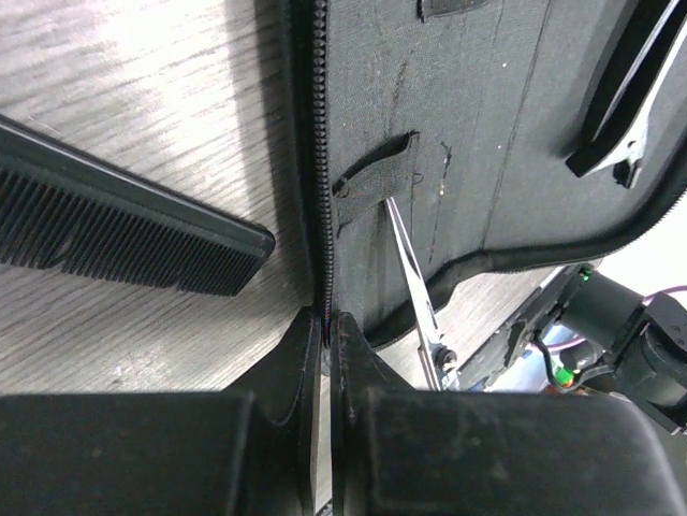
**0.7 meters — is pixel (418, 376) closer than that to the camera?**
yes

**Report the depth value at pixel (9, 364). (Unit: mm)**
about 89 millimeters

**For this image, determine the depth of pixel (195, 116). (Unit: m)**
about 0.092 meters

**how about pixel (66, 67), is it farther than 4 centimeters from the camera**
yes

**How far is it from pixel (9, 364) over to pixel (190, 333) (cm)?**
about 4.2 centimeters

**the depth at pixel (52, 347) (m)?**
about 0.094 meters

